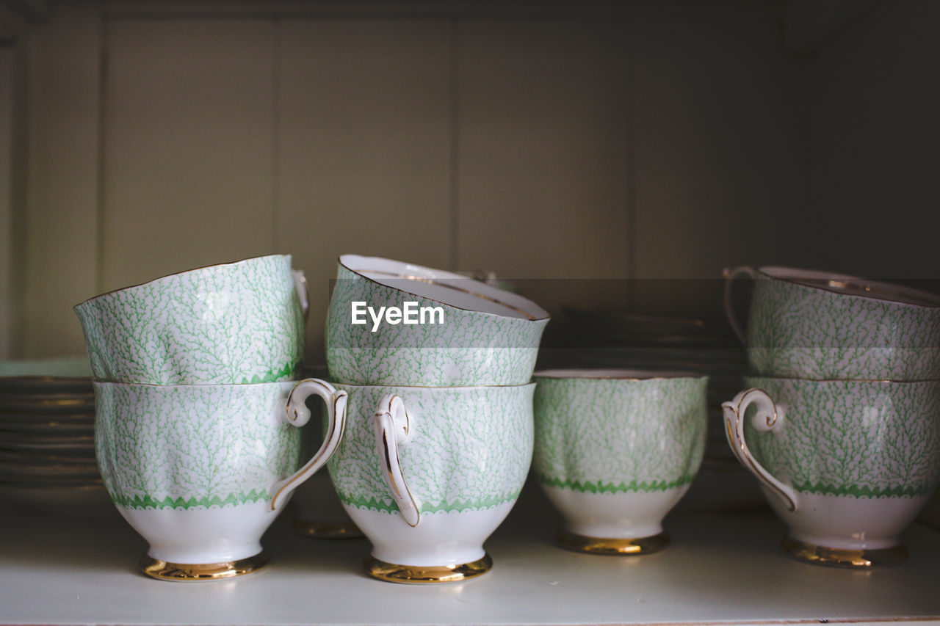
closer one? the surface at (761, 78) / the teacup at (207, 467)
Answer in a sentence. Answer: That would be the teacup at (207, 467).
From where this photo was taken, how far away is the gold cup foot at (427, 572)? Answer in a sentence. Answer: I'd estimate 0.428m.
How far is the surface at (143, 517) from where the picture was taken? Answer in a sentence. Answer: The camera is 0.425m from the surface at (143, 517).
Determine whether the surface at (768, 325) is located at a distance greater than 1m from the camera. Answer: No
